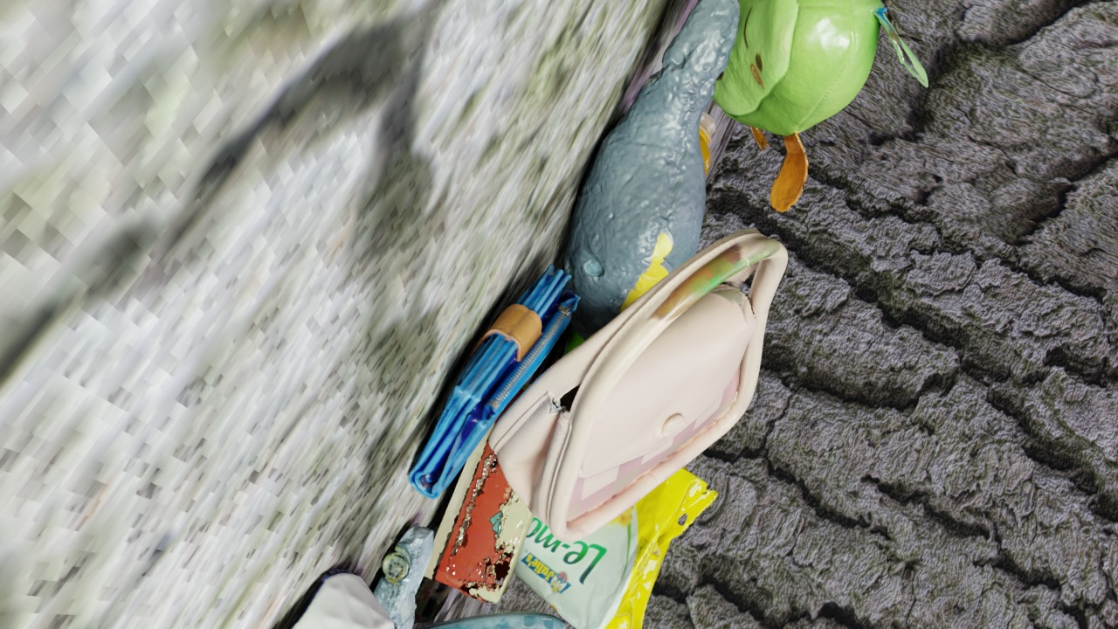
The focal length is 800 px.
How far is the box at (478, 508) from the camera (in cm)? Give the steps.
Opposite edges: (487, 433), (429, 578)
Actual size ≈ 12.8 cm
Apparent size = sqrt((487 - 429)^2 + (578 - 433)^2) = 156 px
Distance from the camera = focal length * actual size / apparent size = 800 * 12.8 / 156 = 65.6 cm
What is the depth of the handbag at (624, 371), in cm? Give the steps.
Opposite edges: (503, 476), (788, 254)
Actual size ≈ 22.8 cm
Apparent size = sqrt((788 - 503)^2 + (476 - 254)^2) = 361 px
Distance from the camera = focal length * actual size / apparent size = 800 * 22.8 / 361 = 50.5 cm
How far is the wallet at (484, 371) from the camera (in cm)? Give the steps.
Opposite edges: (570, 273), (410, 485)
Actual size ≈ 16.3 cm
Apparent size = sqrt((570 - 410)^2 + (485 - 273)^2) = 266 px
Distance from the camera = focal length * actual size / apparent size = 800 * 16.3 / 266 = 49.0 cm
